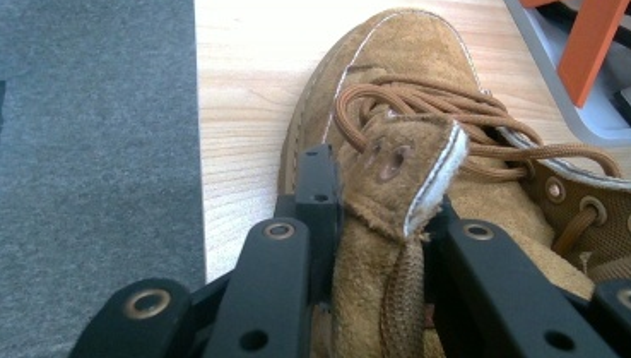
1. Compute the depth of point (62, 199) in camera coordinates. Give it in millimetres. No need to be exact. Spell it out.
Seven hundred ninety-two millimetres.
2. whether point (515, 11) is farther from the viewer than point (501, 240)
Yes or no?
Yes.
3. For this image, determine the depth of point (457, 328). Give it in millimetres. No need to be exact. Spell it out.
Sixty-nine millimetres.
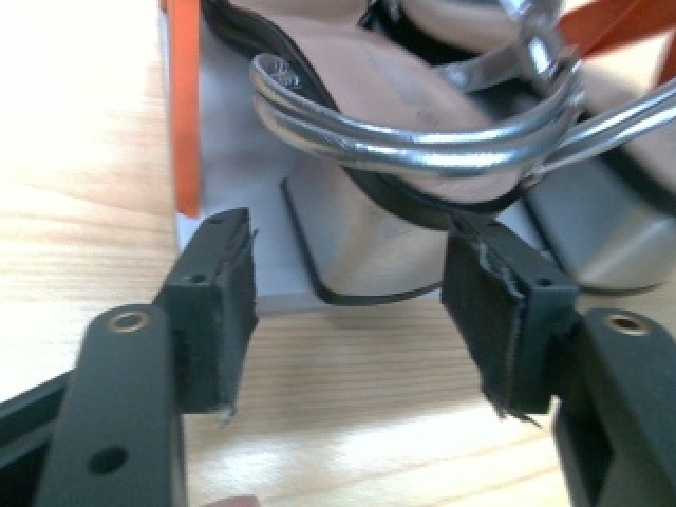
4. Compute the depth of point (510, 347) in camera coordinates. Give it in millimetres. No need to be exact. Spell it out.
Seventy-eight millimetres.
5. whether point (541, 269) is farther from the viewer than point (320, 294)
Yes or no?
No.
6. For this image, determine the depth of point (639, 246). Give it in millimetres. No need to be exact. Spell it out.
One hundred sixty millimetres.
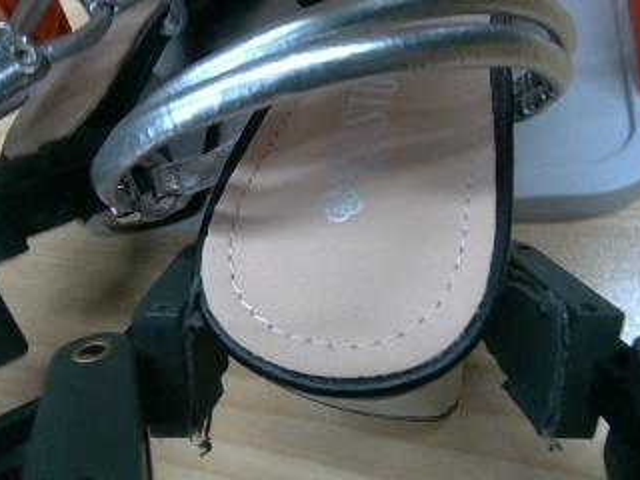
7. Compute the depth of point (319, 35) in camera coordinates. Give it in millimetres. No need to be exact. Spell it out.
Fifty-five millimetres.
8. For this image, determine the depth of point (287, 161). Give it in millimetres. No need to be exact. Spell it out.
Eighty-seven millimetres.
